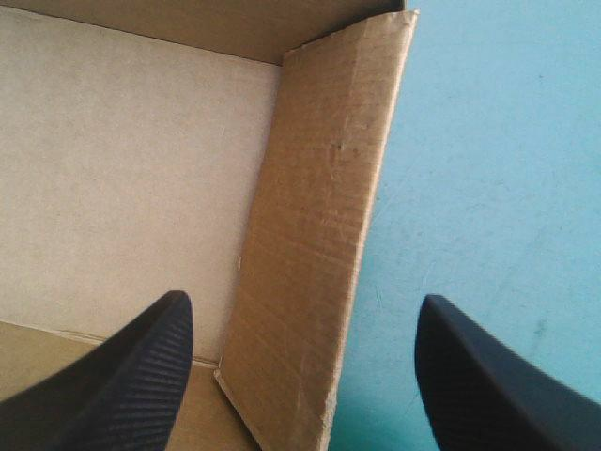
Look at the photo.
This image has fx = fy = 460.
Prompt: left/right distance from the fingertips to the box at column 143, row 190
[A] left: 9.1 centimetres
[B] right: 9.1 centimetres
Response: A

